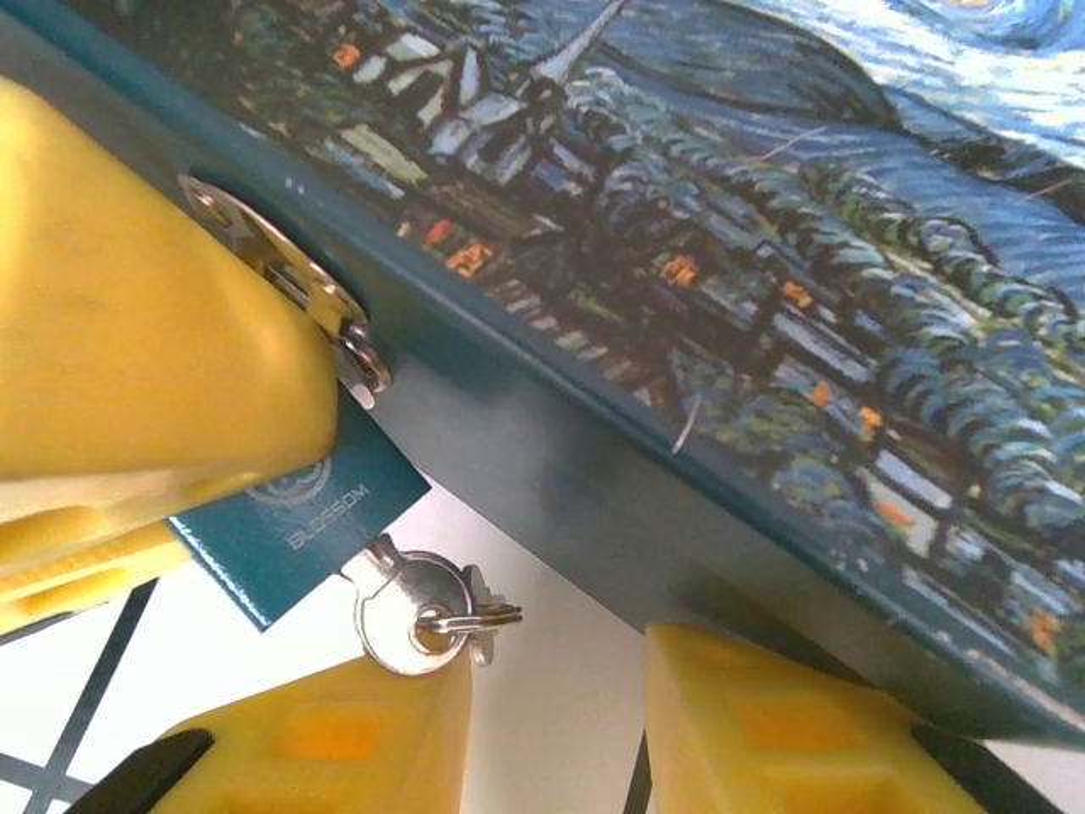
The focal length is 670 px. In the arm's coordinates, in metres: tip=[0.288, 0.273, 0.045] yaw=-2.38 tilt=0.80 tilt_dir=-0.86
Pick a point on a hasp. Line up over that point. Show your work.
Hasp: pixel (280, 272)
Where the gripper would land: (546, 658)
Offset right in the picture ≈ -0.030 m
Offset up in the picture ≈ 0.040 m
Picture right, in the arm's axes = (cos(yaw), sin(yaw)) = (cos(-2.38), sin(-2.38)) = (-0.724, -0.690)
Picture up, in the arm's axes = (-sin(yaw), cos(yaw)) = (0.690, -0.724)
Move = offset right × picture right + offset up × picture up = -0.030 × (-0.724, -0.690) + 0.040 × (0.690, -0.724) = (0.049, -0.008) m
Goal = tip + move = (0.288, 0.273) + (0.049, -0.008) = (0.337, 0.265) m
Distance to move = √(0.049² + (-0.008)²) = 0.050 m
Lined up before moving (within 0.02 m)? 0.050 ≥ 0.02, so no
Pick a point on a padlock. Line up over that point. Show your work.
Padlock: pixel (295, 518)
Where the gripper would land: (546, 658)
Offset right in the picture ≈ -0.029 m
Offset up in the picture ≈ 0.015 m
Picture right, in the arm's axes = (cos(yaw), sin(yaw)) = (cos(-2.38), sin(-2.38)) = (-0.724, -0.690)
Picture up, in the arm's axes = (-sin(yaw), cos(yaw)) = (0.690, -0.724)
Move = offset right × picture right + offset up × picture up = -0.029 × (-0.724, -0.690) + 0.015 × (0.690, -0.724) = (0.031, 0.009) m
Goal = tip + move = (0.288, 0.273) + (0.031, 0.009) = (0.319, 0.282) m
Distance to move = √(0.031² + 0.009²) = 0.032 m
Lined up before moving (within 0.02 m)? 0.032 ≥ 0.02, so no
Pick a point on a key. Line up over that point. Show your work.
Key: pixel (407, 618)
Where the gripper would land: (546, 658)
Offset right in the picture ≈ -0.018 m
Offset up in the picture ≈ 0.005 m
Picture right, in the arm's axes = (cos(yaw), sin(yaw)) = (cos(-2.38), sin(-2.38)) = (-0.724, -0.690)
Picture up, in the arm's axes = (-sin(yaw), cos(yaw)) = (0.690, -0.724)
Move = offset right × picture right + offset up × picture up = -0.018 × (-0.724, -0.690) + 0.005 × (0.690, -0.724) = (0.016, 0.009) m
Goal = tip + move = (0.288, 0.273) + (0.016, 0.009) = (0.304, 0.282) m
Distance to move = √(0.016² + 0.009²) = 0.018 m
Lined up before moving (within 0.02 m)? 0.018 < 0.02, so yes
